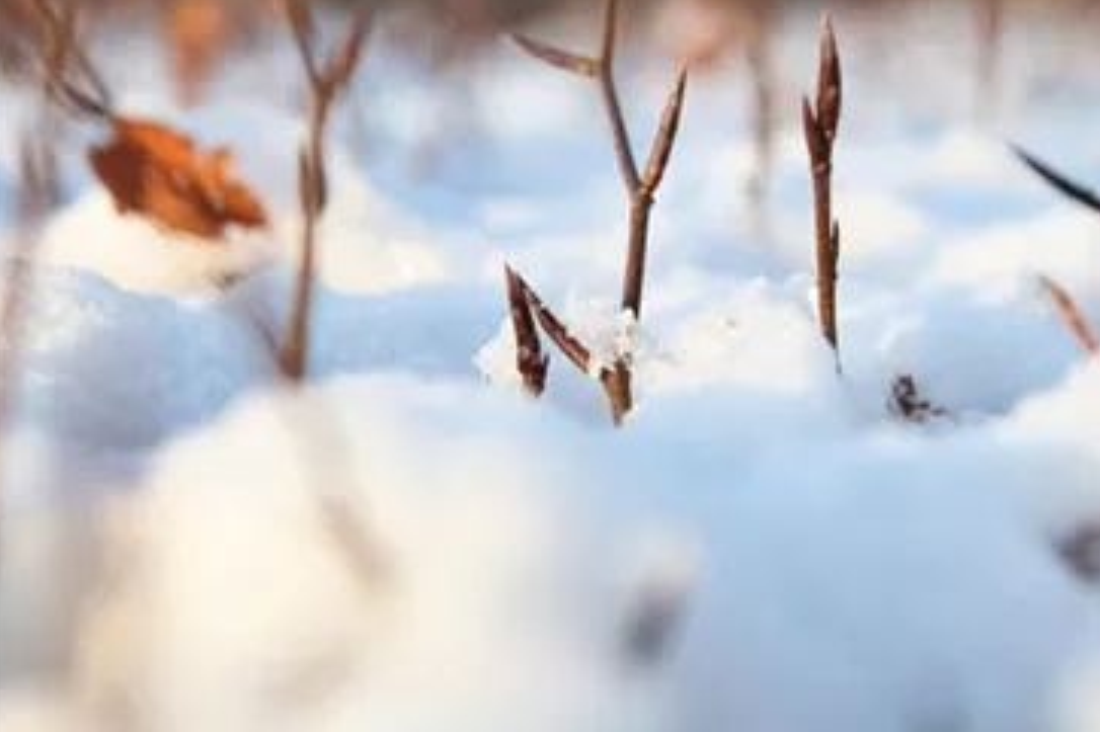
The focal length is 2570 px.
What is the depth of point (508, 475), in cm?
35.9
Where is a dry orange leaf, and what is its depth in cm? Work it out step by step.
Position in the image: (174, 180)
Edge pixels: (92, 147), (265, 223)
Size in the image = sqrt((265 - 92)^2 + (223 - 147)^2) = 189 px
Real size ≈ 4.1 cm
Distance = focal length * real size / size in the image = 2570 * 4.1 / 189 = 55.8 cm
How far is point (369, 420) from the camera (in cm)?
37.5
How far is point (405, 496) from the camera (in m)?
0.36
